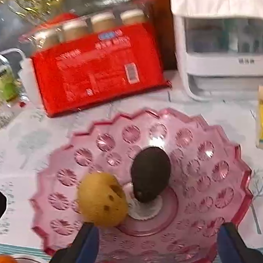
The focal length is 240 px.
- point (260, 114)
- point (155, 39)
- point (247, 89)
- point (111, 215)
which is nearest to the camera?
point (111, 215)

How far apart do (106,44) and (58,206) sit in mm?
353

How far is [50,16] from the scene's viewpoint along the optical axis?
2.021ft

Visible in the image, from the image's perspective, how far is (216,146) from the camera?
31.6 cm

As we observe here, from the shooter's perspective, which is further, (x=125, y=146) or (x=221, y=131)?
(x=125, y=146)

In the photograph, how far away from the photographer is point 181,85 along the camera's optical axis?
572mm

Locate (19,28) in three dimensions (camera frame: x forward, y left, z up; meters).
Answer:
(0.655, 0.358, 0.334)

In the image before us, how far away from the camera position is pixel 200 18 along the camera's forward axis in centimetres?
39.1

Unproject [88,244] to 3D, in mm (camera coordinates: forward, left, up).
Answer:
(95, 20, -48)

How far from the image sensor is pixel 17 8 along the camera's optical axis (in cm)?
60.9

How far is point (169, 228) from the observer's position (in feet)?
0.940

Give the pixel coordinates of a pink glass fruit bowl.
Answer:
(196, 169)

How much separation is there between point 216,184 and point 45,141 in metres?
0.364

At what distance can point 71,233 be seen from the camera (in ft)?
0.888

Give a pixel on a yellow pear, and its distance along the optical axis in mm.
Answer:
(103, 200), 271 mm

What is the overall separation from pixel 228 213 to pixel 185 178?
0.357 feet

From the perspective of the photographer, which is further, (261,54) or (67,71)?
(67,71)

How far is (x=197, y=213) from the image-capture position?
0.284 m

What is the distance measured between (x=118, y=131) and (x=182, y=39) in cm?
20.9

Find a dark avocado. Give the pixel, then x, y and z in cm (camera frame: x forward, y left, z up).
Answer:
(150, 174), at (31.2, -2.5, -5.7)
